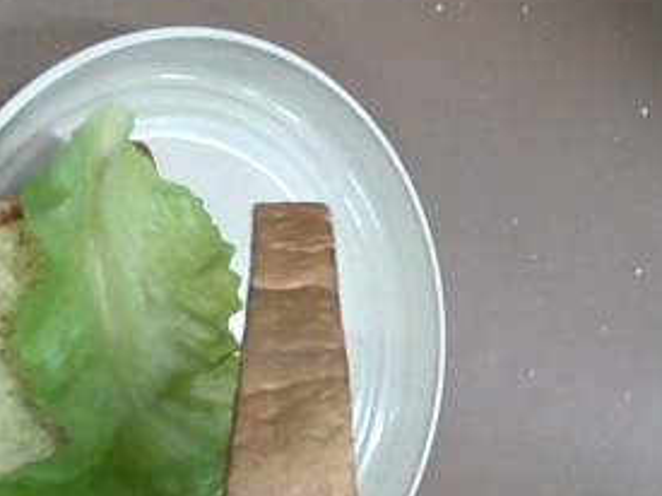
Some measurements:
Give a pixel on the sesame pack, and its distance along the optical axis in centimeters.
sesame pack not found
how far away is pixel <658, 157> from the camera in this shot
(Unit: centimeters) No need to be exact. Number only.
52
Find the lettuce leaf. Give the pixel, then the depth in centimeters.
<136, 458>, 20 centimetres
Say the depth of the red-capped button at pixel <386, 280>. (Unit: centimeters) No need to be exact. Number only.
no red-capped button in view
